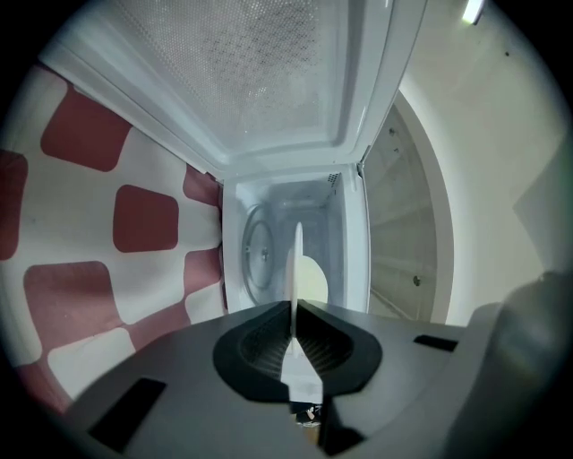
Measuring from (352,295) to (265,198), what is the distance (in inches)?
11.31

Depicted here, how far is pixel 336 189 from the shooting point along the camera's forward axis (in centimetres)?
24.2

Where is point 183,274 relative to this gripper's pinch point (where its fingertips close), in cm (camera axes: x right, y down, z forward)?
(-15.1, 0.4, 4.4)

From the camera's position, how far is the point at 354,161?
170mm

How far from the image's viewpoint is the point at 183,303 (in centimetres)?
14.7

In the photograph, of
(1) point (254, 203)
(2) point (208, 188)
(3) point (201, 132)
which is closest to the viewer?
(3) point (201, 132)

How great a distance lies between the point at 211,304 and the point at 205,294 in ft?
0.08

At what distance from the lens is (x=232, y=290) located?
214 mm

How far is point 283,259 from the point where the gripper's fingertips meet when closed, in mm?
341

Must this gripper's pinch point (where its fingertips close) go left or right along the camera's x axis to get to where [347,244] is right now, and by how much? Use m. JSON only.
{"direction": "right", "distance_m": 0.080}

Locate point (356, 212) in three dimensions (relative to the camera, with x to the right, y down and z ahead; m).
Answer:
(0.102, -0.029, 0.186)

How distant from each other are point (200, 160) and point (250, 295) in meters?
0.25

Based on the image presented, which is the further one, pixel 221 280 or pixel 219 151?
pixel 221 280

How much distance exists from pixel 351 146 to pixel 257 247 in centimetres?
25.8

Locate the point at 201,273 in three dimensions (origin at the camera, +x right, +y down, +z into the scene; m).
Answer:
(-0.135, 0.065, 0.187)

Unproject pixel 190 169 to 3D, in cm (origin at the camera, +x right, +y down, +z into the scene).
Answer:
(-14.7, -9.5, 16.7)

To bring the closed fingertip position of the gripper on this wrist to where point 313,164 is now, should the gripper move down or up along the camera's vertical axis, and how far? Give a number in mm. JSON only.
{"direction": "up", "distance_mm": 153}

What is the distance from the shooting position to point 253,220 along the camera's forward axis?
279 millimetres

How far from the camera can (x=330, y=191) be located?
0.28 metres

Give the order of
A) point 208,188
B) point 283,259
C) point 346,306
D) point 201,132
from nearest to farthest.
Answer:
1. point 201,132
2. point 346,306
3. point 208,188
4. point 283,259

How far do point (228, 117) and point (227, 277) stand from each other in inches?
8.97

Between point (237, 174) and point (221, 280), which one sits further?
point (221, 280)

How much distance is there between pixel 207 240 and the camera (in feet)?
0.68

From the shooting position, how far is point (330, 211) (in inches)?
14.03

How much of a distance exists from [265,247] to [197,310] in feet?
0.70

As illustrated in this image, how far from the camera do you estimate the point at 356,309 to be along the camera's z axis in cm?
18.0
